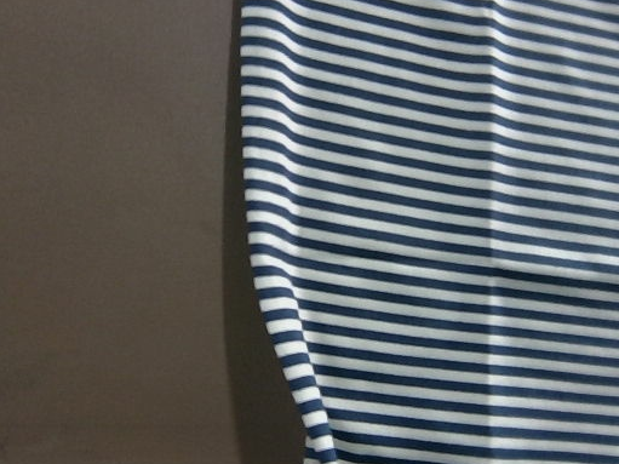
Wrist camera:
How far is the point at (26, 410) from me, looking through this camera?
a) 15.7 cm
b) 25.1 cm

a)

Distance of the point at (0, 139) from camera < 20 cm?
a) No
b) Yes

b)

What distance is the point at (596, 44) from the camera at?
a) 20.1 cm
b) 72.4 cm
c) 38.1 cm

a)

